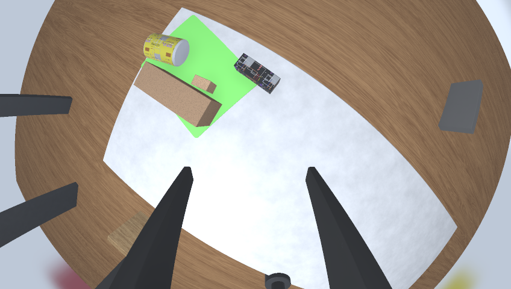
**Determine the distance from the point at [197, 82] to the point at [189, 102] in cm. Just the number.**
6.6

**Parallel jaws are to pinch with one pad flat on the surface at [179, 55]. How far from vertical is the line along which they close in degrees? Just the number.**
90

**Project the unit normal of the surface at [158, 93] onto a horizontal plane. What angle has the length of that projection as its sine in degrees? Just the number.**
0

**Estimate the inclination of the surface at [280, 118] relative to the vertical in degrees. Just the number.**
90

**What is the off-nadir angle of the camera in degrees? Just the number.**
8

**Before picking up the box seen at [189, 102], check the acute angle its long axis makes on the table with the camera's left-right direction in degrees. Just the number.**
32

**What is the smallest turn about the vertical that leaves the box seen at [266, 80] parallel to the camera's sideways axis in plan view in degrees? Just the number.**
37

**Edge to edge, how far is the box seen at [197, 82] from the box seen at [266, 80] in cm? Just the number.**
6.3

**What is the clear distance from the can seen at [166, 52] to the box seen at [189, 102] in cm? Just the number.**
1.5

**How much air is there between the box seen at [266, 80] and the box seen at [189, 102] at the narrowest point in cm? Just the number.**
9.1

